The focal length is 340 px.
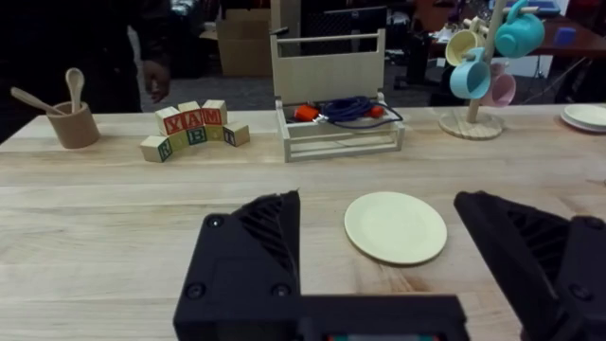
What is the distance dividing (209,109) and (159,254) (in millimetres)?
253

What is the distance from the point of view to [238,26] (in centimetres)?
292.8

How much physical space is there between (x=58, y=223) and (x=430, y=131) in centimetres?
56.3

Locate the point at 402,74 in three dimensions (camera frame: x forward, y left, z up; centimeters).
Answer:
(287.5, -85.5, 83.0)

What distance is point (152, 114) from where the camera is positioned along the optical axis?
66.3 cm

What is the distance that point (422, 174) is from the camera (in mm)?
490

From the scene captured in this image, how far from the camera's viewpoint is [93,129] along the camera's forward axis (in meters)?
0.57

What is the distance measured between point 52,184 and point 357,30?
3037 mm

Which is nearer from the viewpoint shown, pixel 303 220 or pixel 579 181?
pixel 303 220

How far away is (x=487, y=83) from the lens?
0.53 m

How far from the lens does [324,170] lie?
0.50 meters

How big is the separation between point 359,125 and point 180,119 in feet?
0.91

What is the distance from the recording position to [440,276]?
1.150 feet

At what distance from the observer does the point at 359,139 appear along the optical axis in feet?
1.78

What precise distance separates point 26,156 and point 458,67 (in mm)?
691

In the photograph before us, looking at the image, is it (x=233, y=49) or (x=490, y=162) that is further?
(x=233, y=49)

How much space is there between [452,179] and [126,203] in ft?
1.45

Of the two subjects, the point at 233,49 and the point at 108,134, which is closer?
the point at 108,134

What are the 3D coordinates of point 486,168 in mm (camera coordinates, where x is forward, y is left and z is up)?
(499, -269, 8)

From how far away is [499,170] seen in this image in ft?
1.62

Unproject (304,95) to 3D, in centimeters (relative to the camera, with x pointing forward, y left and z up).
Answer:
(57.6, -0.7, 13.2)

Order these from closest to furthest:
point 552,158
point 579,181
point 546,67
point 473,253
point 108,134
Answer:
point 473,253
point 579,181
point 552,158
point 108,134
point 546,67

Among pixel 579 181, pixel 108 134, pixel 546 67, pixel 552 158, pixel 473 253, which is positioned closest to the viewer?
pixel 473 253
